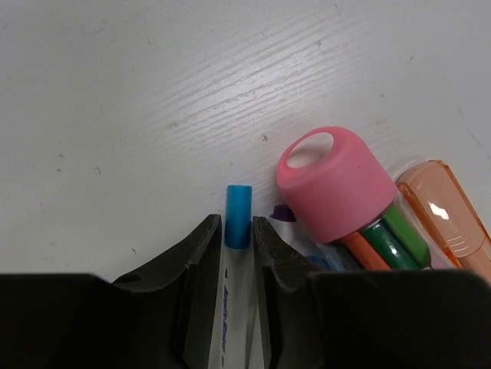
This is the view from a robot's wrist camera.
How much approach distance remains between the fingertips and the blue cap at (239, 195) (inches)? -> 0.2 in
